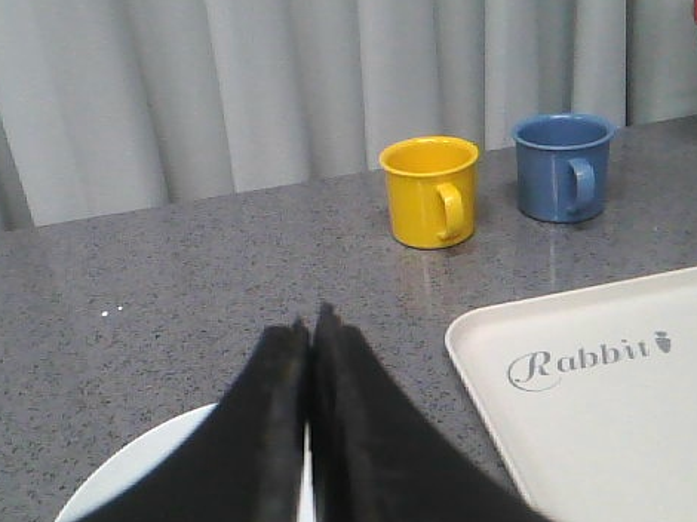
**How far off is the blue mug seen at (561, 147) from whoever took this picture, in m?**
The blue mug seen at (561, 147) sits about 0.551 meters away.

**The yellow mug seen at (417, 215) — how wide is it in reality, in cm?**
That'd be about 6.8 centimeters.

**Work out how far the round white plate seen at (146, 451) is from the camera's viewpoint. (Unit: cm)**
It's about 37.6 centimeters away.

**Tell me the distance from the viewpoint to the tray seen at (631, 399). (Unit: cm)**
Estimated at 39.3 centimeters.

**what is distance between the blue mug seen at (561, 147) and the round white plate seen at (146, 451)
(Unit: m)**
It comes to 0.367 meters.

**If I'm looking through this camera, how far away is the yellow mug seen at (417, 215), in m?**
The camera is 0.564 meters from the yellow mug seen at (417, 215).

